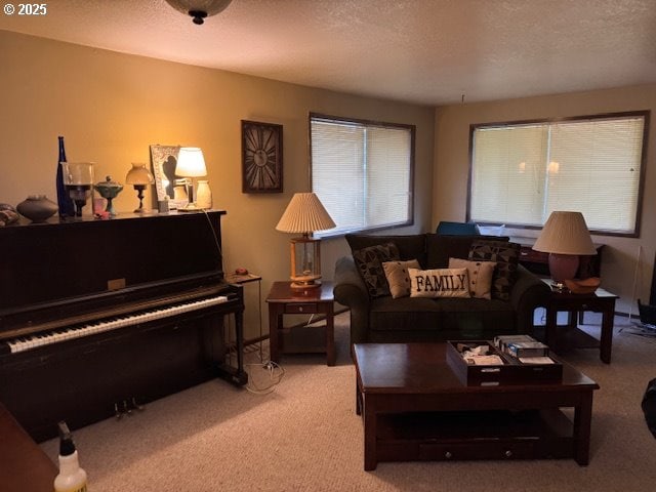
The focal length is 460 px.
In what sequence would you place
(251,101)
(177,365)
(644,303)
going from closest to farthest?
(177,365) → (251,101) → (644,303)

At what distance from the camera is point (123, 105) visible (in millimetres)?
3107

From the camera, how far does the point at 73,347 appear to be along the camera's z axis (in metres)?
2.38

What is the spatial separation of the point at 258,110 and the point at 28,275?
2.24 meters

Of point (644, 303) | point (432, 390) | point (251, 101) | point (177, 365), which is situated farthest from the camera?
point (644, 303)

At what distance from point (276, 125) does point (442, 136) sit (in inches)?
109

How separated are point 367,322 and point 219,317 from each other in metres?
1.09

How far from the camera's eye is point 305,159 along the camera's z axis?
175 inches

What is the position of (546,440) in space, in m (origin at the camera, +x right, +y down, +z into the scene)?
(1.10, 0.97, 2.33)

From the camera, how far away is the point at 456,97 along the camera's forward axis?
5.23 metres

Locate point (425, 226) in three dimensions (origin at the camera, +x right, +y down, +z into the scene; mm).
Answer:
(1308, -267, 6211)

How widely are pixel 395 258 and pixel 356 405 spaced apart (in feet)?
4.59

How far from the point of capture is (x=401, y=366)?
2510 millimetres

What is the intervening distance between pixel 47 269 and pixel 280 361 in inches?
71.0

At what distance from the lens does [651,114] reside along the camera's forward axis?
4.50m

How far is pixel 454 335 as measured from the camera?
3469 mm

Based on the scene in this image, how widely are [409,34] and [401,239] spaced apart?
5.96 ft

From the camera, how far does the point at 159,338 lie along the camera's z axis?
3.04m

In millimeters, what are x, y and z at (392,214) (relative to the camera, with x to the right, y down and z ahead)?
(786, -383, 5699)

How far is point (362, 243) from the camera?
402 cm

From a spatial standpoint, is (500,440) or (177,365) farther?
(177,365)

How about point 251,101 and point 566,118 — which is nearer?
point 251,101
